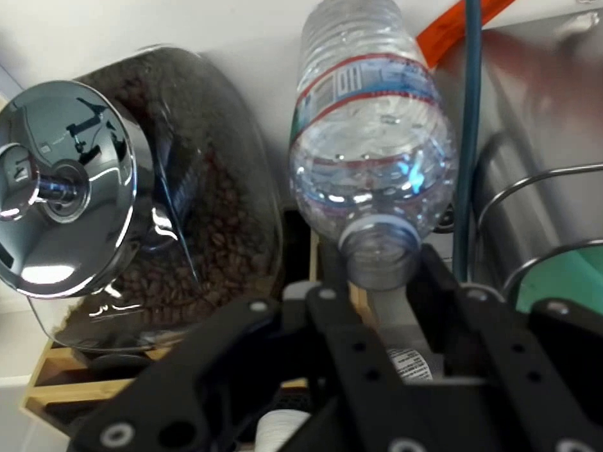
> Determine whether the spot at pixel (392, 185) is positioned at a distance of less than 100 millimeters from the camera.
No
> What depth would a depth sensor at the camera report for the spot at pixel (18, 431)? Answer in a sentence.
The range from the camera to the spot at pixel (18, 431) is 538 millimeters.
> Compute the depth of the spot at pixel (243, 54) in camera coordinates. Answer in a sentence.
The depth of the spot at pixel (243, 54) is 369 millimeters.
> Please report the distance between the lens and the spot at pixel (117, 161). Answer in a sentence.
The camera sees the spot at pixel (117, 161) at a depth of 260 millimeters.
